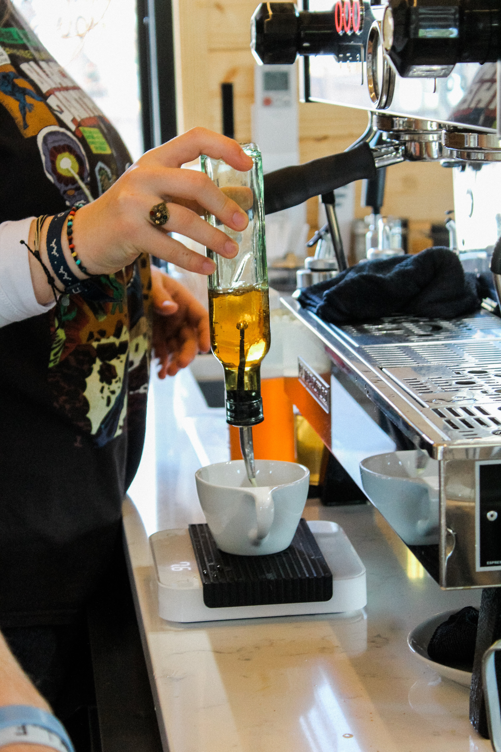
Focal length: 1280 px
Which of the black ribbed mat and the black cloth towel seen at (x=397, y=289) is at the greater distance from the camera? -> the black cloth towel
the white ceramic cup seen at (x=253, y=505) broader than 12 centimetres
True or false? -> false
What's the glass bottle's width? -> around 4.6 centimetres
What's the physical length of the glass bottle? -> around 22.6 centimetres
